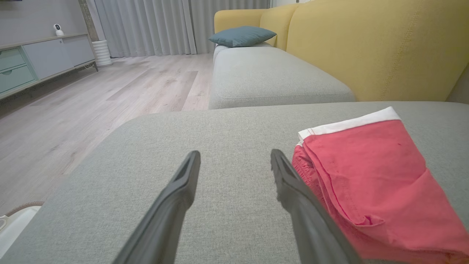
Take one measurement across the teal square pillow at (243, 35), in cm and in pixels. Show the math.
Actual size ≈ 65.3 cm
Endpoints: (209, 38), (276, 34)
Apparent size = √((276 - 209)² + (38 - 34)²) = 67 px
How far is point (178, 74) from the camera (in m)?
2.222
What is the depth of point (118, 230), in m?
0.207
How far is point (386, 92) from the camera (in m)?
0.614
